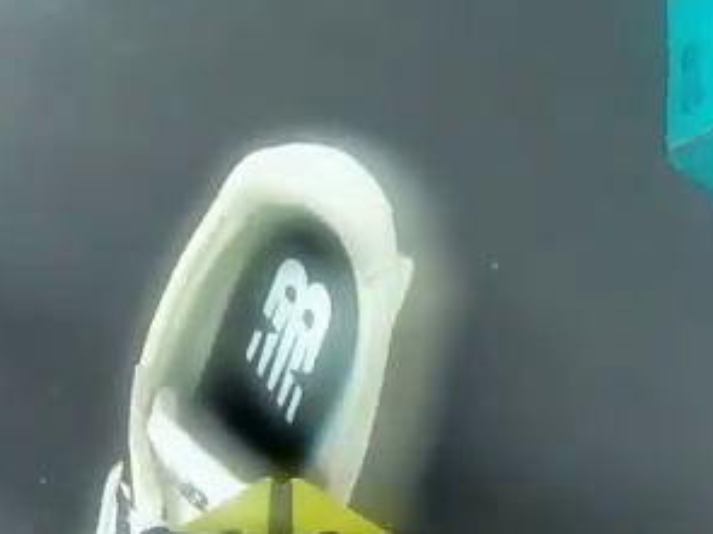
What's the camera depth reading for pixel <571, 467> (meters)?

0.246 m.

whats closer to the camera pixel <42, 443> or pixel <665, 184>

Pixel <42, 443>.

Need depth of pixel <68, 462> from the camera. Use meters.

0.226 m.

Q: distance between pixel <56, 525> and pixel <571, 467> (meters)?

0.287 m.

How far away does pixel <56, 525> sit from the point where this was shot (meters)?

0.222 m.

